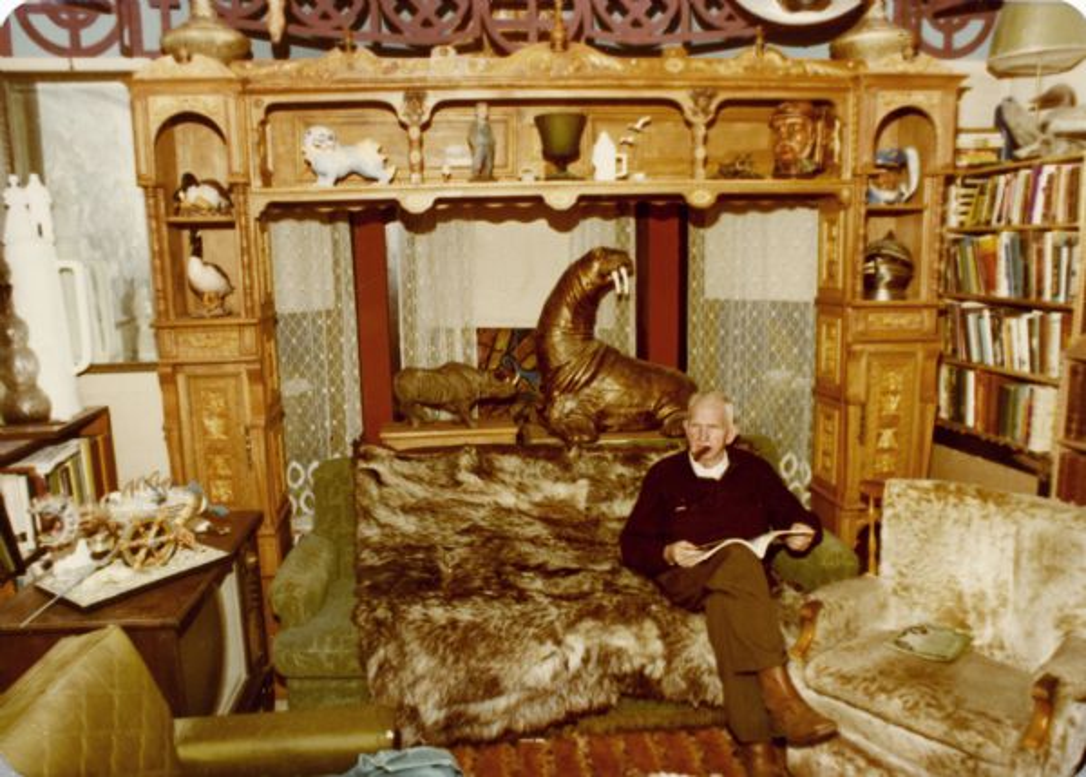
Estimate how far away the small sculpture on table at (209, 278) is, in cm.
368.4
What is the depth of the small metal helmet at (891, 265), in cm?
386.5
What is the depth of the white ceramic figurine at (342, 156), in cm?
367.0
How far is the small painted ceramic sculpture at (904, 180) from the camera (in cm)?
387.1
